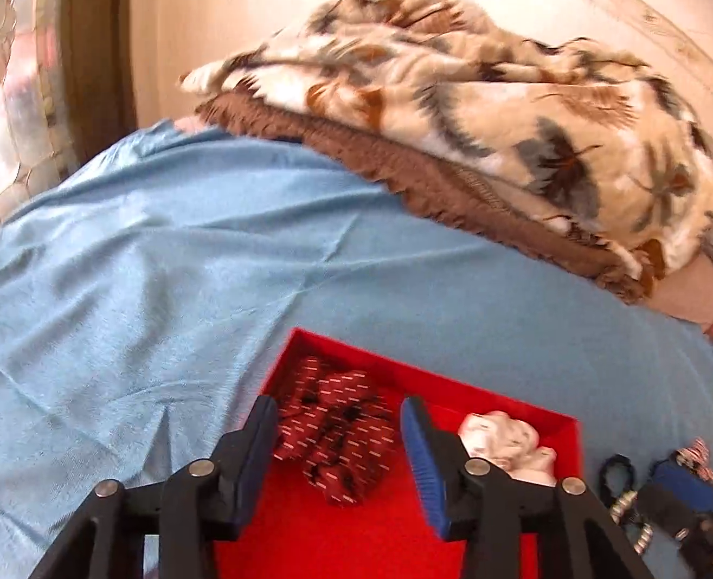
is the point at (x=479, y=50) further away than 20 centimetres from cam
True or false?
True.
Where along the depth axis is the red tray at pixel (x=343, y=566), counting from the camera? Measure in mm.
Approx. 141 millimetres.
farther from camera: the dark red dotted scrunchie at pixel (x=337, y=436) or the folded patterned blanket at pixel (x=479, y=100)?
The folded patterned blanket.
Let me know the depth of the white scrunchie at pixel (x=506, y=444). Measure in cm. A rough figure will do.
Approx. 19 centimetres.
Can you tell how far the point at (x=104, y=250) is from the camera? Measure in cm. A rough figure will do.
Approx. 27 centimetres.
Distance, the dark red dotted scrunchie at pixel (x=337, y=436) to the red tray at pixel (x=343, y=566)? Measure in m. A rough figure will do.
Approx. 0.08 metres.
